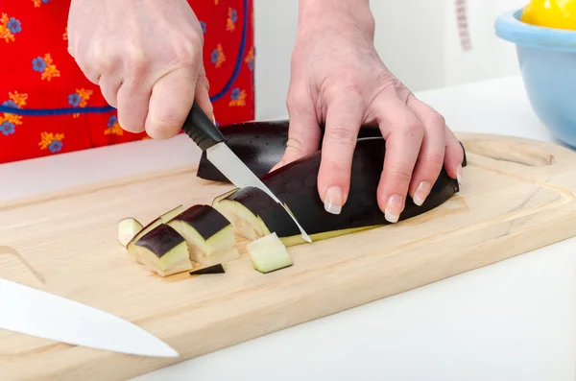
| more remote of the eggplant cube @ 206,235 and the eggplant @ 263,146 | the eggplant |
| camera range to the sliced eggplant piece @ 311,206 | 0.629 metres |
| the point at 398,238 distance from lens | 0.623 metres |
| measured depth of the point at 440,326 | 0.605 metres |
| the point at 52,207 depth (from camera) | 0.690 metres |
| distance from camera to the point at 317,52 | 0.711 metres |
